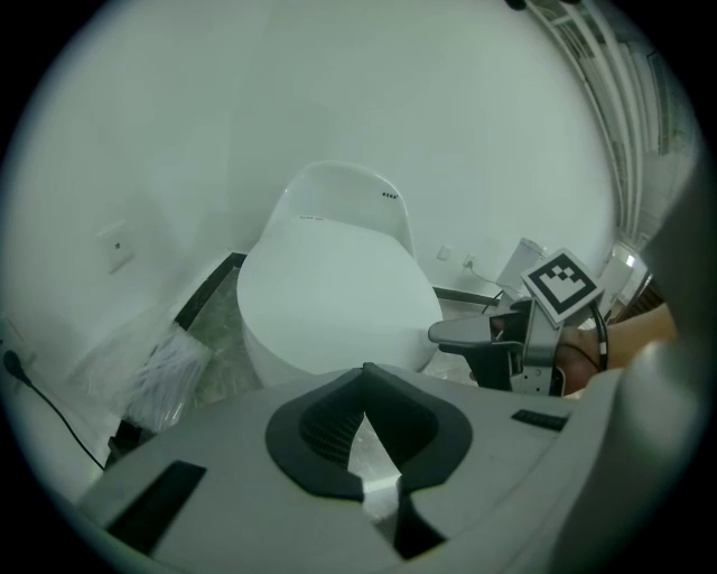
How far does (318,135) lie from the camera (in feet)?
1.775

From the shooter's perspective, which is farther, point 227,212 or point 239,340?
point 227,212

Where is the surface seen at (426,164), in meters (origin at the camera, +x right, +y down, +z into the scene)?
(0.301, -0.560, 0.649)

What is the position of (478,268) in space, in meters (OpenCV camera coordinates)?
(0.835, -0.122, 1.050)

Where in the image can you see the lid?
(337,293)

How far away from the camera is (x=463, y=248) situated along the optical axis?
3.079ft

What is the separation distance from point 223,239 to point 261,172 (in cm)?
37.3

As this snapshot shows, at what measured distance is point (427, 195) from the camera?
740 millimetres

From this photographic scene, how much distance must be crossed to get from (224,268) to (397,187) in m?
0.918

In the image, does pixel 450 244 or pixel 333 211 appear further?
pixel 450 244

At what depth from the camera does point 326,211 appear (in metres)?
0.439

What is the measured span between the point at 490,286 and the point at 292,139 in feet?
5.243

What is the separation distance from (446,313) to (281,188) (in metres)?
1.180

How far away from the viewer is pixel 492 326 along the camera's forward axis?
0.135m

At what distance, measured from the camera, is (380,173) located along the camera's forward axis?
66.3 centimetres

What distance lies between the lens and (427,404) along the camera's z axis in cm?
6.1

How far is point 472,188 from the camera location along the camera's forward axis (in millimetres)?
725

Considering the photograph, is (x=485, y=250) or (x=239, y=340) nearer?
(x=239, y=340)
